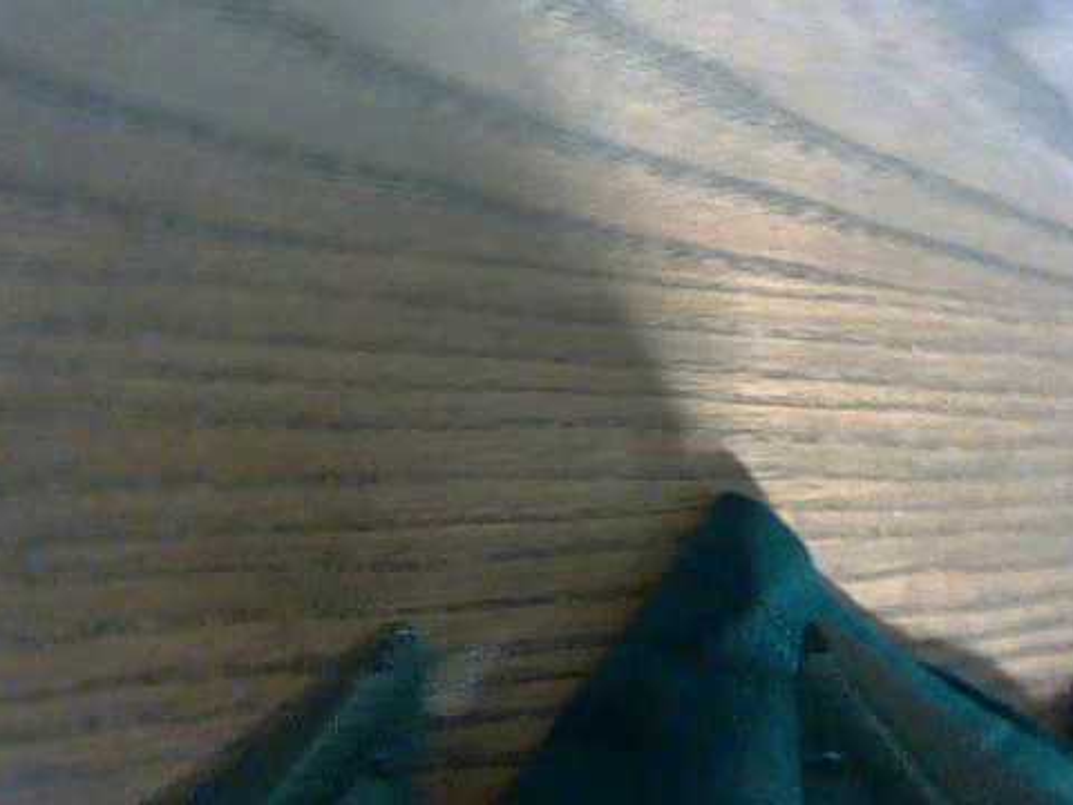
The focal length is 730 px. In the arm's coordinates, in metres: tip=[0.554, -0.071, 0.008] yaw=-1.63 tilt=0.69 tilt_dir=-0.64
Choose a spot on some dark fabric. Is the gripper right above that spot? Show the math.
Dark fabric: at (711, 725)
Where the gripper would land: (550, 638)
Offset right in the image ≈ 0.018 m
Offset up in the image ≈ -0.009 m
Image right, in the arm's axes = (cos(yaw), sin(yaw)) = (cos(-1.63), sin(-1.63)) = (-0.059, -0.998)
Image up, in the arm's axes = (-sin(yaw), cos(yaw)) = (0.998, -0.059)
Move = offset right · image right + offset up · image up = 0.018 · (-0.059, -0.998) + (-0.009) · (0.998, -0.059) = (-0.010, -0.017) m
Target = tip + move = (0.554, -0.071) + (-0.010, -0.017) = (0.544, -0.088) m
Distance to move = √((-0.010)² + (-0.017)²) = 0.01972 m
Lined up (within 0.02 m)? 0.01972 < 0.02, so yes
